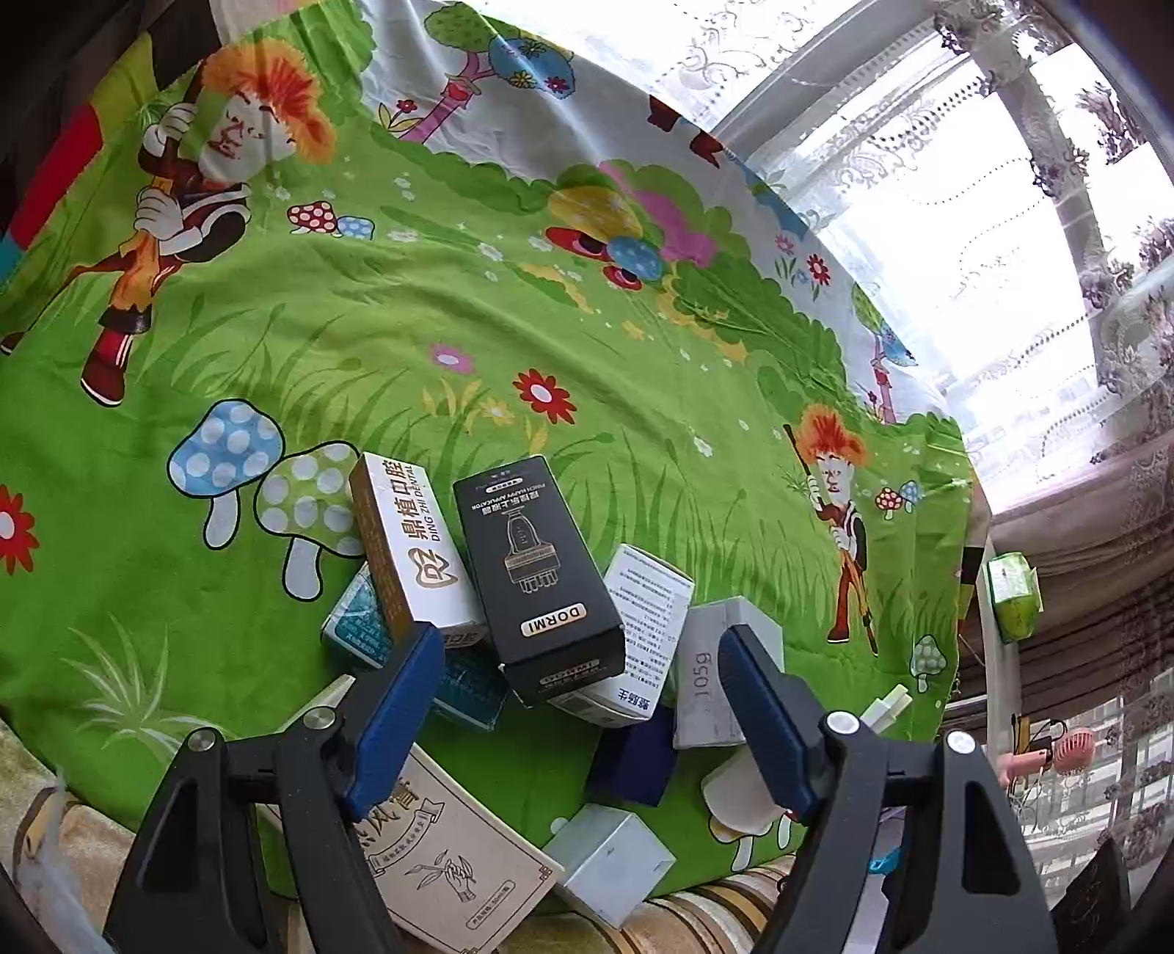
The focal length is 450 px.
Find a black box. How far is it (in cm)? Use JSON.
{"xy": [552, 617], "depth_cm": 12.9}
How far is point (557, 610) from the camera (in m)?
0.13
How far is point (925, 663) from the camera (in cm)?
38.3
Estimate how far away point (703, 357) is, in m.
0.37
